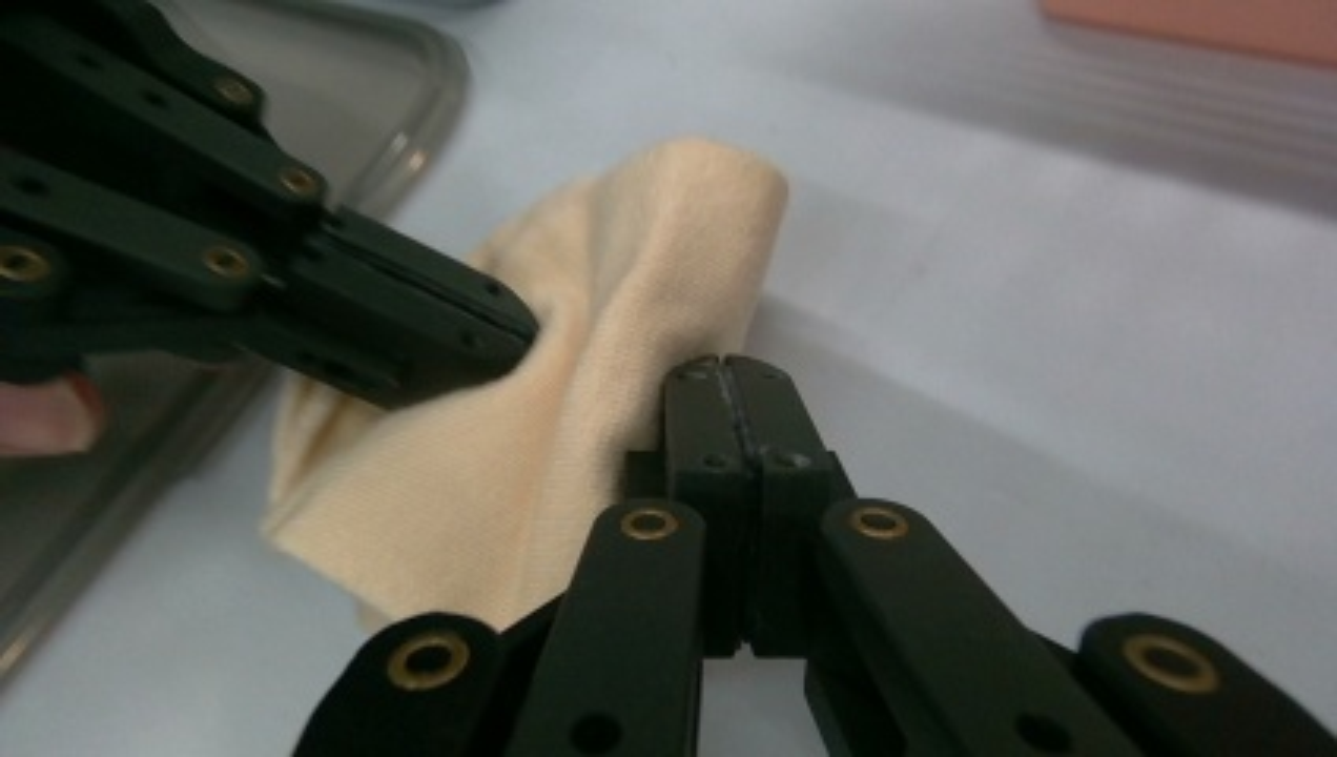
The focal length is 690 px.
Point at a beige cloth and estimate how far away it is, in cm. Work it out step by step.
Location: (443, 496)
Edges: (351, 591), (675, 144)
Apparent span = √((675 − 351)² + (591 − 144)²) = 552 px
Actual span ≈ 7.5 cm
Depth = focal length × actual span / apparent span = 690 × 7.5 / 552 = 9.4 cm
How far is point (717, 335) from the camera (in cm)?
9.6
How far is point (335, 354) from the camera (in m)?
0.11
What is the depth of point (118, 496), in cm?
16.2
